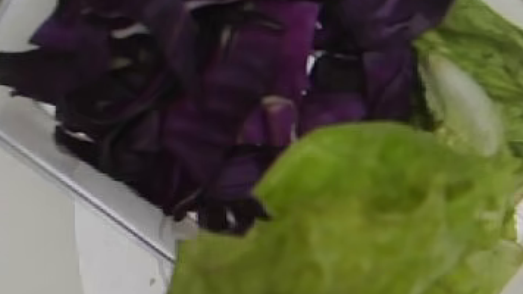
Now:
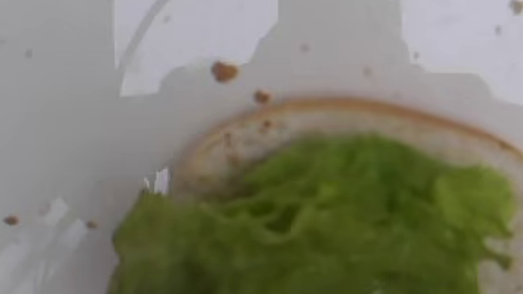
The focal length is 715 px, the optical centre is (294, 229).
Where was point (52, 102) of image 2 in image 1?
out of view
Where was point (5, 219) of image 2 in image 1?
out of view
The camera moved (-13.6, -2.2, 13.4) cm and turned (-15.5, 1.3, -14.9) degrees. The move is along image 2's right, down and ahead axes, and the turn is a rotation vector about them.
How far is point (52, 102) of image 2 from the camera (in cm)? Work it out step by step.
Same point in image 1: out of view, so can't triangulate
Estimated depth ≈ 14.3 cm
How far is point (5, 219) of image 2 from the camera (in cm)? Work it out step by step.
Same point in image 1: out of view, so can't triangulate
Estimated depth ≈ 15.4 cm
